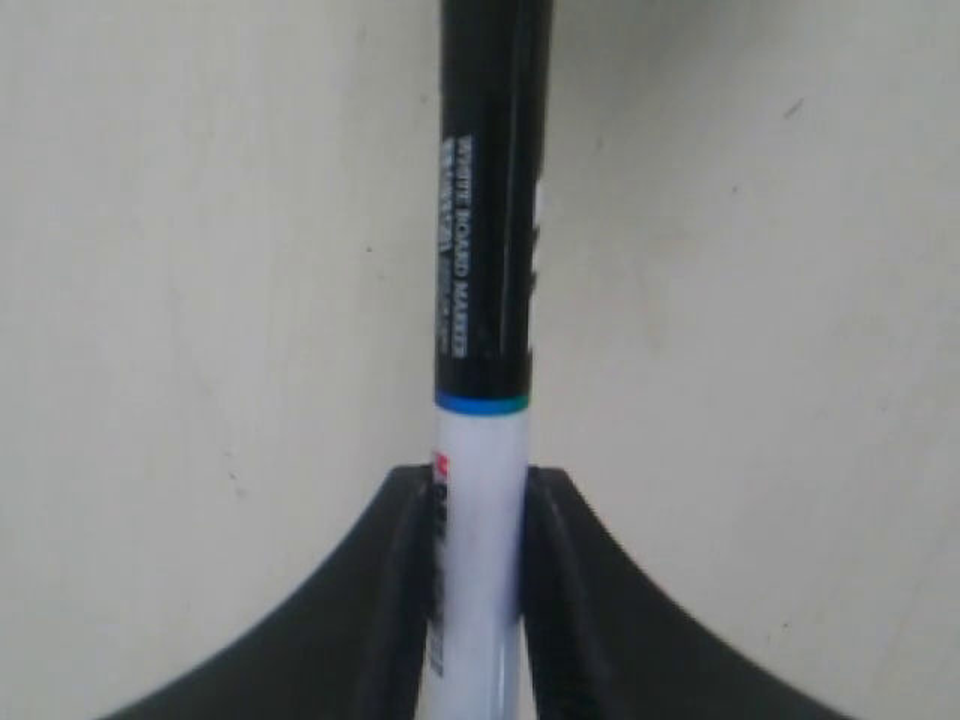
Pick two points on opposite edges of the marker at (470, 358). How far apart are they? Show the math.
Physical span ≈ 1.3 cm
Opposite edges: (435, 358), (529, 360)
Apparent span = √((529 - 435)² + (360 - 358)²) = 94 px
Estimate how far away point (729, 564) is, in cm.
16.6
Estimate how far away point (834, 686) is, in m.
0.17
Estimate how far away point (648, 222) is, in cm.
14.8
